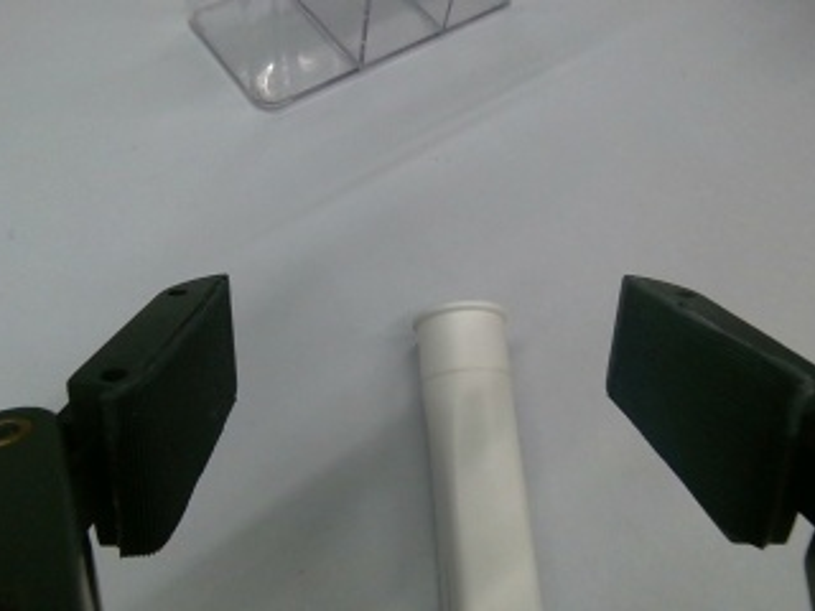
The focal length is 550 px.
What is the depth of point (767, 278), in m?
0.194
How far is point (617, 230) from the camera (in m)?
0.195
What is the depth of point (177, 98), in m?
0.197
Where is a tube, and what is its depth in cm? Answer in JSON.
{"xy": [477, 459], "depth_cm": 14.5}
